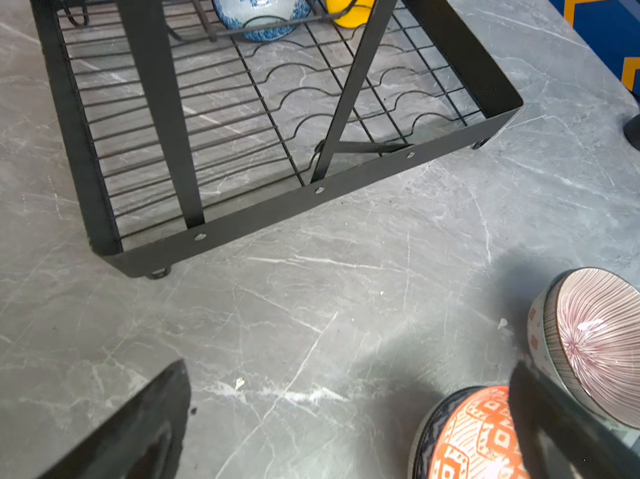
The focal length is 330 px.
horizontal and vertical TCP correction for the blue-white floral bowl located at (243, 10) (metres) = 0.118 left / 0.091 up
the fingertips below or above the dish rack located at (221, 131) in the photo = below
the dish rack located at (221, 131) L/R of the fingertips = left
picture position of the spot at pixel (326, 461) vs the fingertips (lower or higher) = lower
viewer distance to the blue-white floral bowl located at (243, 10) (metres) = 0.380
